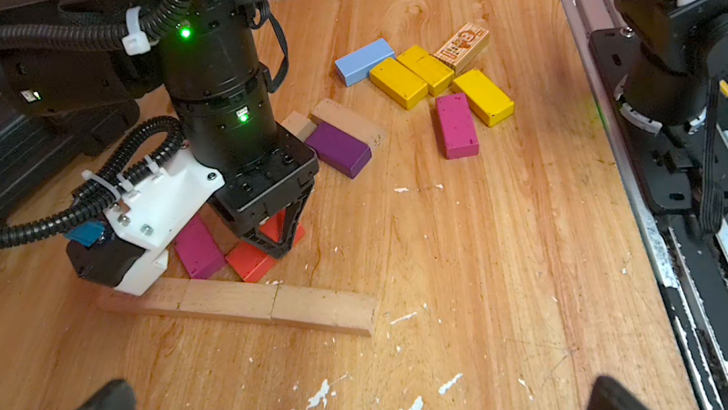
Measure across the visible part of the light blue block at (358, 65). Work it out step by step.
Actual size ≈ 6.4 cm
Endpoints: (338, 75), (392, 49)
Apparent size = √((392 - 338)² + (75 - 49)²) = 60 px
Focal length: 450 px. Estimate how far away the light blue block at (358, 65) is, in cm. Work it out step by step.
Depth = focal length · actual size / apparent size = 450 · 6.4 / 60 = 48.0 cm
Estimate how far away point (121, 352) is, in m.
0.354
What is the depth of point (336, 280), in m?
0.361
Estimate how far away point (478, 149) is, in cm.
40.5
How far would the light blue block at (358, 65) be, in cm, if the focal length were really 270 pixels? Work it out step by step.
Depth = focal length · actual size / apparent size = 270 · 6.4 / 60 = 28.8 cm
